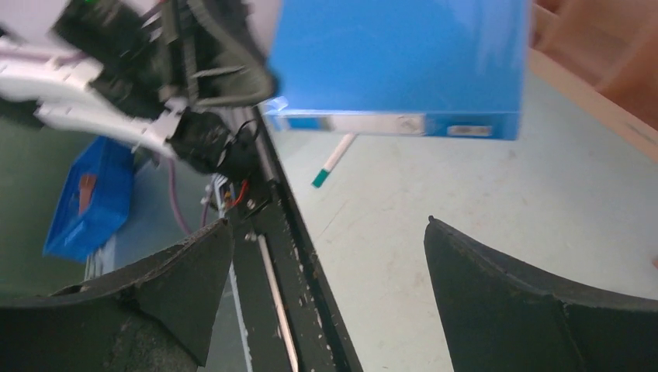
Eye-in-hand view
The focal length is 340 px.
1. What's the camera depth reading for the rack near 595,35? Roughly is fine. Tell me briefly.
About 14 in.
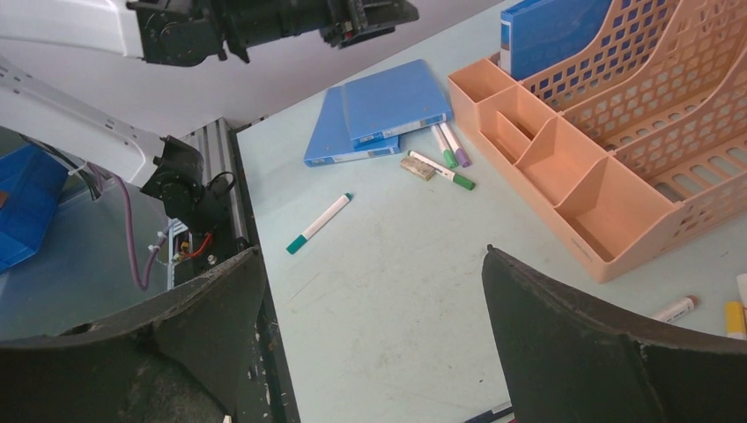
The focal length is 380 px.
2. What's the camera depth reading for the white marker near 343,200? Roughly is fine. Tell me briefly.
About 22 in.
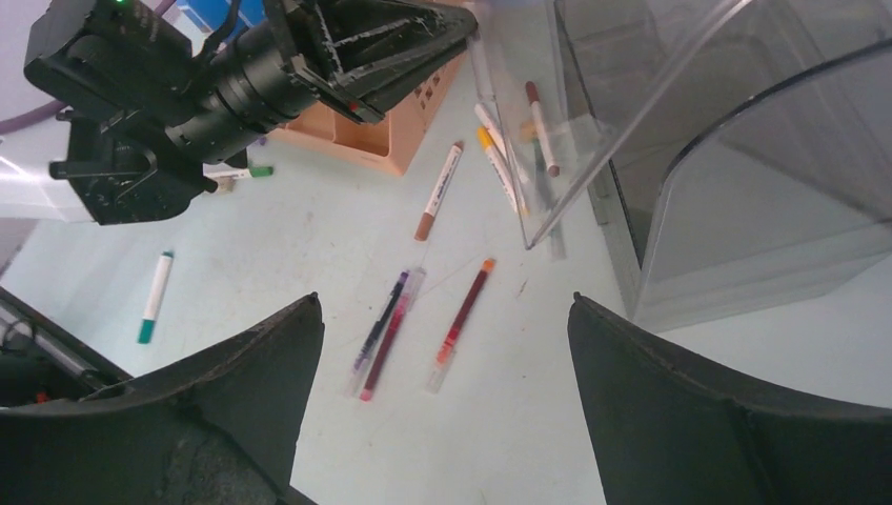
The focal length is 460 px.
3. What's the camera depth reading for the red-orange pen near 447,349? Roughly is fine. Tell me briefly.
About 17 in.
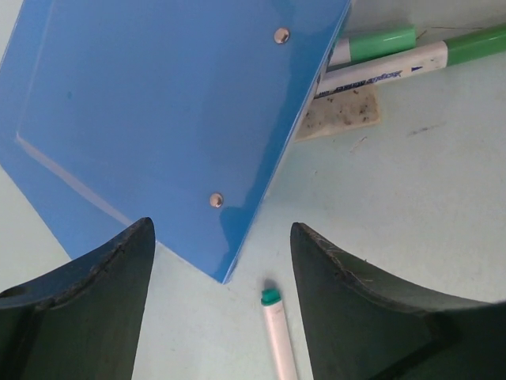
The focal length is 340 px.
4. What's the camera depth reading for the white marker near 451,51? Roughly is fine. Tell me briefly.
About 6 in.
